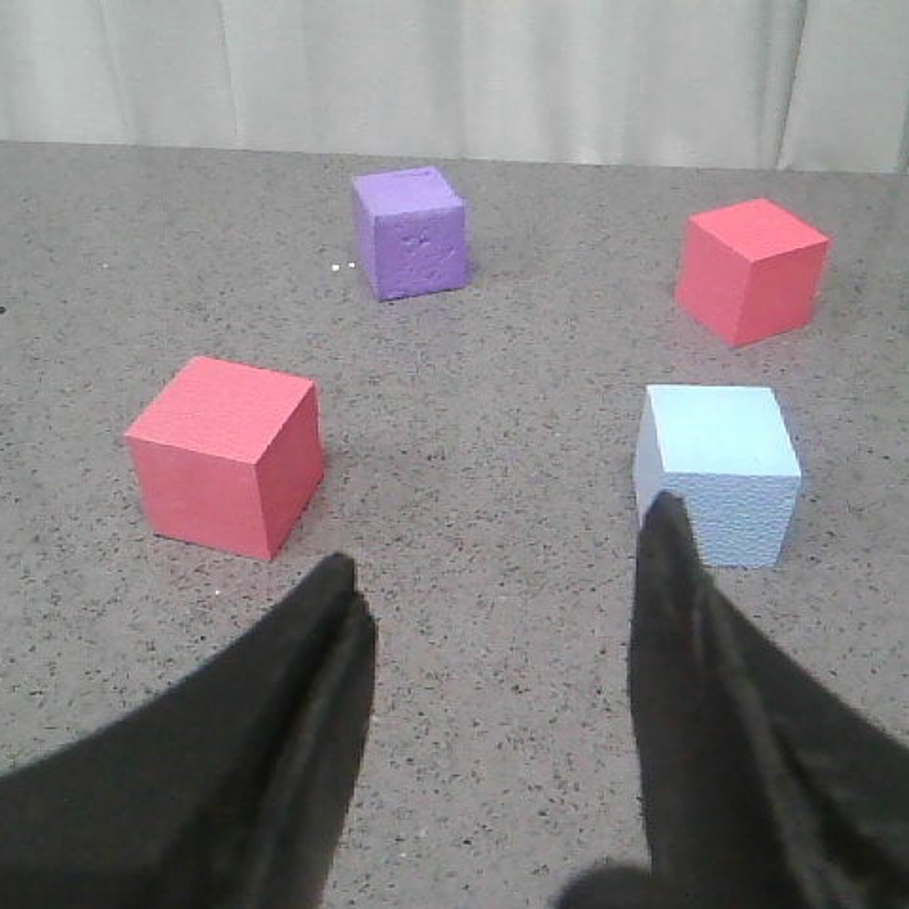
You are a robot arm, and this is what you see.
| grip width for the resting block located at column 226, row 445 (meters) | 0.095 |
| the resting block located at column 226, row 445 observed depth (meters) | 0.392 |
